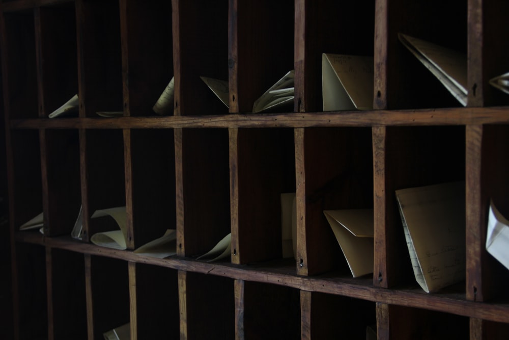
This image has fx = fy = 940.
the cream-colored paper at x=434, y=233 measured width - 0.09 meters
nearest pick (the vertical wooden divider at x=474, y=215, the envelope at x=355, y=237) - The vertical wooden divider
